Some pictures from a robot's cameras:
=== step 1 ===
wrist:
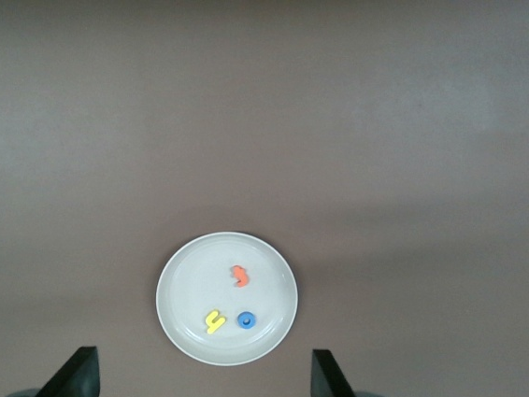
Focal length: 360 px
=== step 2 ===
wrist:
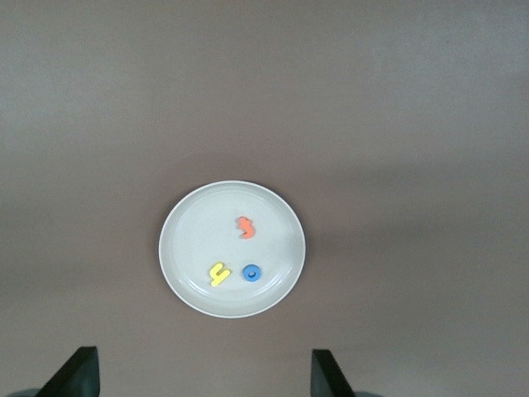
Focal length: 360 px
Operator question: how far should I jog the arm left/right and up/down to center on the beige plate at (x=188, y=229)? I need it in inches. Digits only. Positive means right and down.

[-1.8, -0.6]

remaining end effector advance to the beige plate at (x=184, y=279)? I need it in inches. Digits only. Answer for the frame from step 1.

13.8

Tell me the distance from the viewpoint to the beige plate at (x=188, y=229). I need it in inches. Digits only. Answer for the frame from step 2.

19.7

